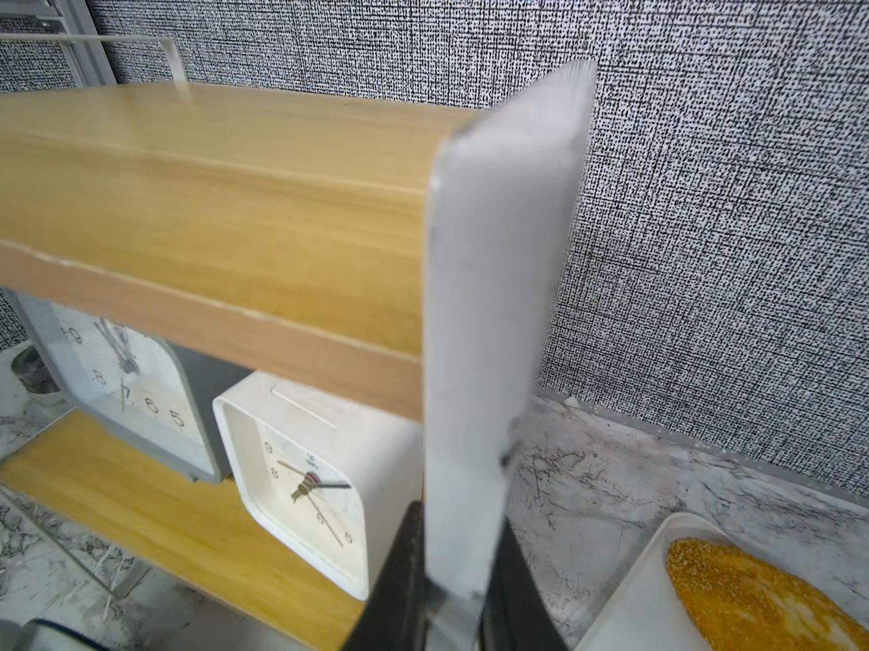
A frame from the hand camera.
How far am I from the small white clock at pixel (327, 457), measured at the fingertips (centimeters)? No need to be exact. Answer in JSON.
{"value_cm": 6}
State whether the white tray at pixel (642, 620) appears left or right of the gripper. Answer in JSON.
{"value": "right"}
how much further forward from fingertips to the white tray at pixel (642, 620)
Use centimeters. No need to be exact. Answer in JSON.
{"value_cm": 10}
